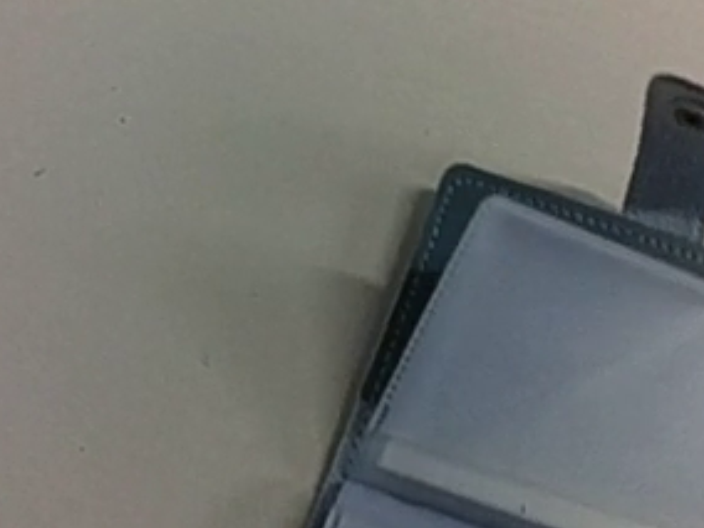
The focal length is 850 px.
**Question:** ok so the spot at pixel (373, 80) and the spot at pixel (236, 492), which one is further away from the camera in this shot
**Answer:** spot at pixel (373, 80)

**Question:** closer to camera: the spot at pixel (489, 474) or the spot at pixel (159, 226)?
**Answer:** spot at pixel (489, 474)

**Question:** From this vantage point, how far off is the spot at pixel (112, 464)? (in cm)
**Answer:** 17.2

